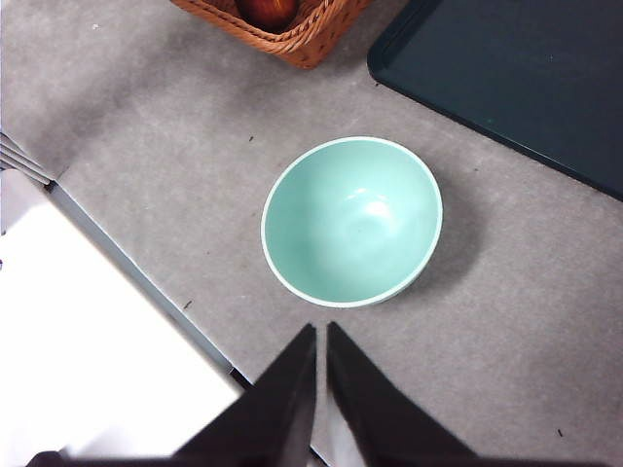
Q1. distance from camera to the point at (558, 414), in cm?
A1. 25.9

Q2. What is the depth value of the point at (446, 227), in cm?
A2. 32.1

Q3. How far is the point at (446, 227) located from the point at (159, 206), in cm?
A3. 25.5

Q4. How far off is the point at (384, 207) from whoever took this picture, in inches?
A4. 12.9

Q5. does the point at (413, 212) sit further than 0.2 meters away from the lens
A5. Yes

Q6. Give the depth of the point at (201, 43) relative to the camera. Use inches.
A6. 18.4

